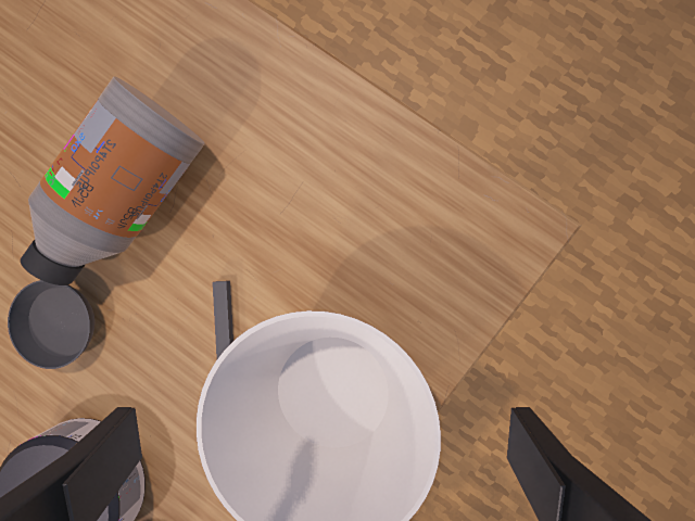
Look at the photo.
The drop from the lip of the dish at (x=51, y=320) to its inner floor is 1.0 cm.
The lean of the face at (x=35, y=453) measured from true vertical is 89 degrees.
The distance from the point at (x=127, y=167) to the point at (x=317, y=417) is 18.3 cm.
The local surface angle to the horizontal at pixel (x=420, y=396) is 70 degrees.
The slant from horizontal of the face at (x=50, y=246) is 37 degrees.
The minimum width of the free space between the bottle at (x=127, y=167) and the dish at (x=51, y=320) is 0.9 cm.
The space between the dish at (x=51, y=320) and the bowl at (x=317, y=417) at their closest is 11.2 cm.
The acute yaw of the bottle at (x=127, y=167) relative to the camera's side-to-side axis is 51 degrees.
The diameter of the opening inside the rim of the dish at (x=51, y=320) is 5.7 cm.
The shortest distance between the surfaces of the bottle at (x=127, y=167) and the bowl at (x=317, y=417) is 9.9 cm.
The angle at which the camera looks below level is 83 degrees.
